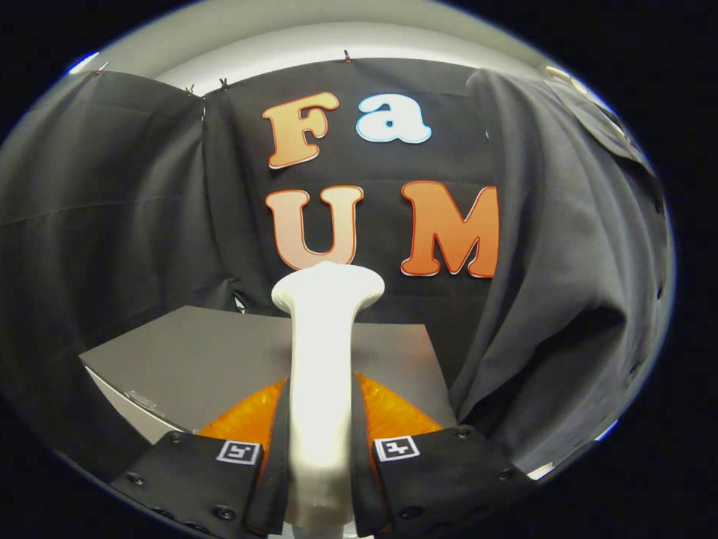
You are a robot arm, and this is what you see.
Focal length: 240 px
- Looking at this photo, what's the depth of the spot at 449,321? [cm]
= 75.4
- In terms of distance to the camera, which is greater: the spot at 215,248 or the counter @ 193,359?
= spot at 215,248
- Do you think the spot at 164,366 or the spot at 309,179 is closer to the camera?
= spot at 164,366
